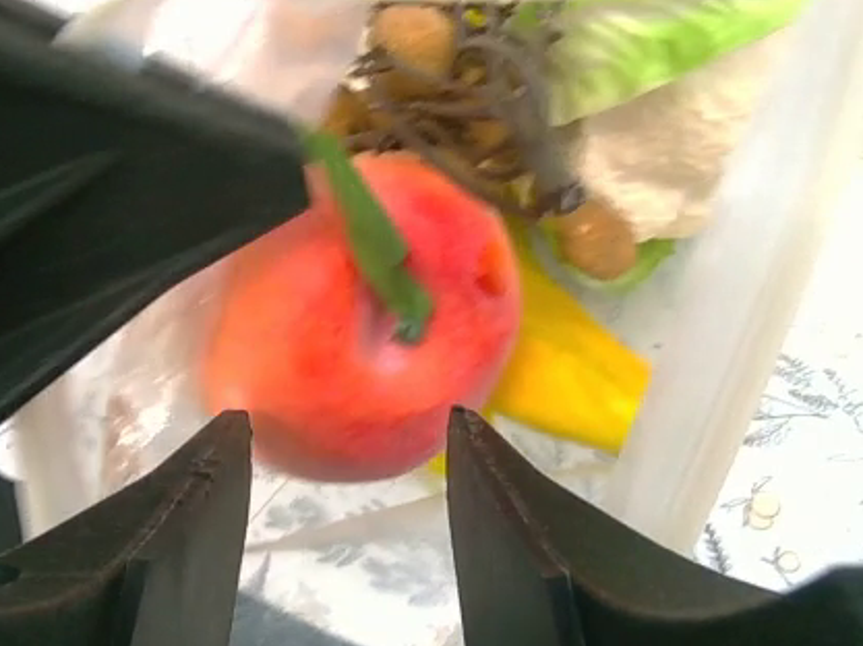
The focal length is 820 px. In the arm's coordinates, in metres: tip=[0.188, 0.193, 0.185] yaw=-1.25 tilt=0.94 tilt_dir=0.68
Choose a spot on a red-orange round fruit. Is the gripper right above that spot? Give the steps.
Red-orange round fruit: at (346, 400)
Going straight down, the gripper lands at: (363, 425)
Offset right in the image ≈ -0.003 m
Offset up in the image ≈ 0.005 m
Image right, in the arm's axes = (cos(yaw), sin(yaw)) = (cos(-1.25), sin(-1.25)) = (0.315, -0.949)
Image up, in the arm's axes = (-sin(yaw), cos(yaw)) = (0.949, 0.315)
Move = offset right · image right + offset up · image up = -0.003 · (0.315, -0.949) + 0.005 · (0.949, 0.315) = (0.004, 0.004) m
Target = tip + move = (0.188, 0.193) + (0.004, 0.004) = (0.192, 0.197) m
Length of the move = √(0.004² + 0.004²) = 0.006 m
Lined up (within 0.02 m)? 0.006 < 0.02, so yes
